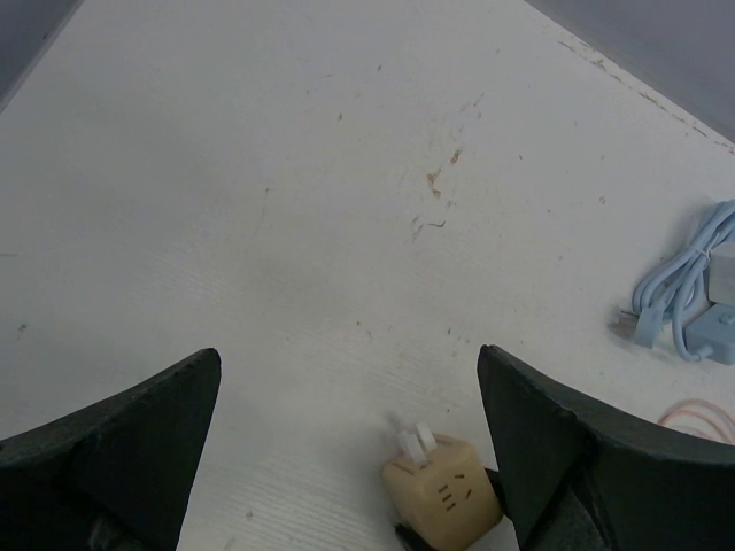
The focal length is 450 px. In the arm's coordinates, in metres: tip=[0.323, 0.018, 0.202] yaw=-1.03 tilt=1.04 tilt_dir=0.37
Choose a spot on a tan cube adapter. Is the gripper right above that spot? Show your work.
Tan cube adapter: at (440, 488)
Where the gripper would land: (288, 356)
Gap right in the image ≈ 0.093 m
Gap up in the image ≈ -0.084 m
Image right, in the arm's axes = (cos(yaw), sin(yaw)) = (cos(-1.03), sin(-1.03)) = (0.515, -0.857)
Image up, in the arm's axes = (-sin(yaw), cos(yaw)) = (0.857, 0.515)
Move = gap right · image right + gap up · image up = 0.093 · (0.515, -0.857) + (-0.084) · (0.857, 0.515) = (-0.024, -0.123) m
Goal = tip + move = (0.323, 0.018) + (-0.024, -0.123) = (0.299, -0.105) m
Length of the move = √((-0.024)² + (-0.123)²) = 0.125 m
Lined up (within 0.02 m)? 0.125 ≥ 0.02, so no
